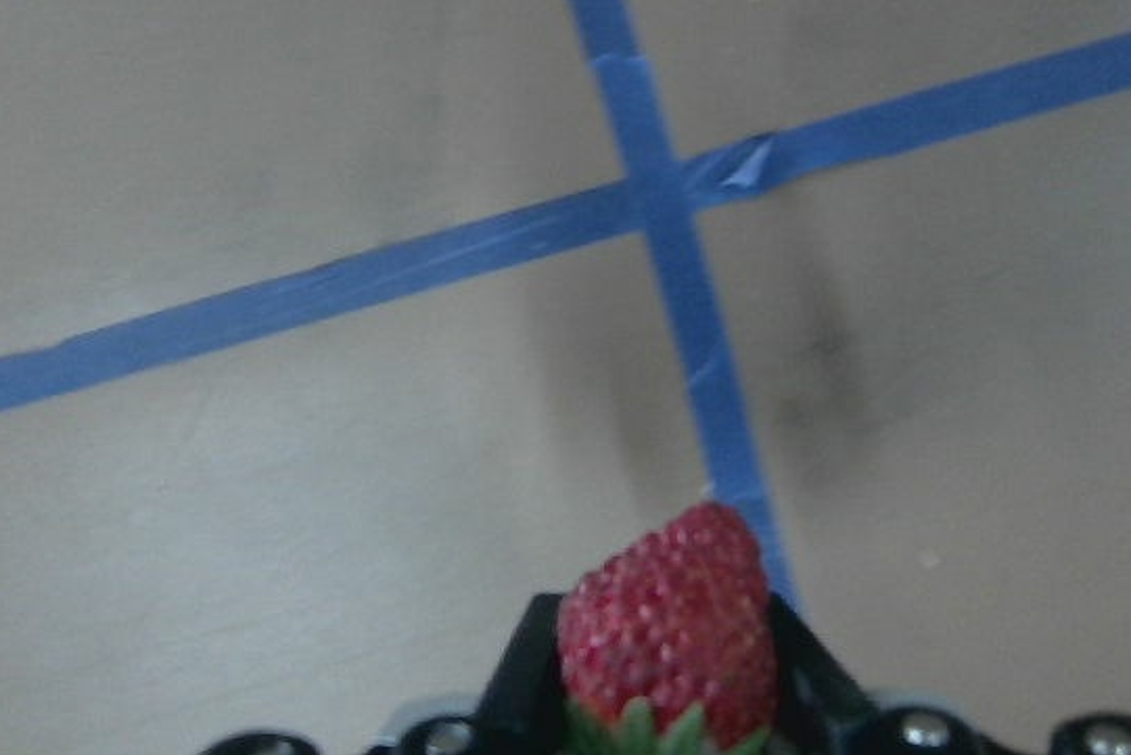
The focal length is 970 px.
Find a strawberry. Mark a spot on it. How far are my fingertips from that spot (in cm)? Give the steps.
Where the fingertips would meet: at (655, 647), depth ~ 16.0 cm
Strawberry: at (665, 641), depth ~ 13.2 cm
Ahead = object depth - fingertip depth = 13.2 - 16.0 = -2.8 cm
Right of the fingertips ~ -0.1 cm
Down from the fingertips ~ -1.1 cm
Straight-line distance = sqrt(ahead**2 + right**2 + down**2) = sqrt((-2.8)**2 + (-0.1)**2 + (-1.1)**2) = 3.0 cm
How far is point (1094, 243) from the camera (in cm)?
18.3
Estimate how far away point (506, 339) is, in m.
0.184
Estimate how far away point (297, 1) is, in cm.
17.4
